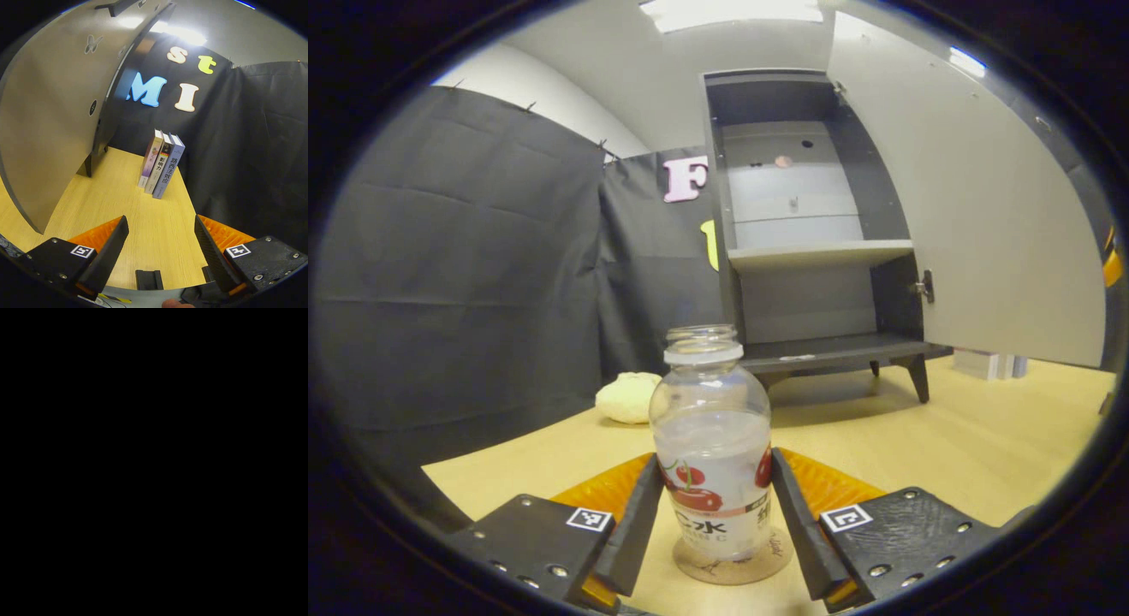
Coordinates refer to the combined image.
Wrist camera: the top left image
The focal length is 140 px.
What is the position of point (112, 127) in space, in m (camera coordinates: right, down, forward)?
(-0.181, -0.131, 0.565)

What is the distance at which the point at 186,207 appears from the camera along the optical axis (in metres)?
0.510

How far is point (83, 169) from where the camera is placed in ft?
1.670

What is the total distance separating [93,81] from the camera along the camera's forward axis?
0.213 meters

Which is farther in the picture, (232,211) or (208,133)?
(208,133)

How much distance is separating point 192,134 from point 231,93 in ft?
1.760

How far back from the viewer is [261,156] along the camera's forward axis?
0.593 metres

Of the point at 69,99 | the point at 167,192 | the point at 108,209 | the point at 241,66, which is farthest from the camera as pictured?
the point at 241,66

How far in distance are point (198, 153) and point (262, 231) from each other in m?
0.771

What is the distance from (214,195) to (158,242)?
0.615 m

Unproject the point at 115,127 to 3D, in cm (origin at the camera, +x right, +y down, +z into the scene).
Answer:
(-19.5, -15.1, 66.6)

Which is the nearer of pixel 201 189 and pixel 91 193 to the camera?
pixel 91 193

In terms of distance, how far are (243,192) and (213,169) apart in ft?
0.956

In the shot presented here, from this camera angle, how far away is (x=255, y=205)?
0.554 m

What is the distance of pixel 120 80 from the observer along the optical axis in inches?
13.65

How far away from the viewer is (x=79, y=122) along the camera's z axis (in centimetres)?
23.7

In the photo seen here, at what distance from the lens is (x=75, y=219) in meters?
0.306
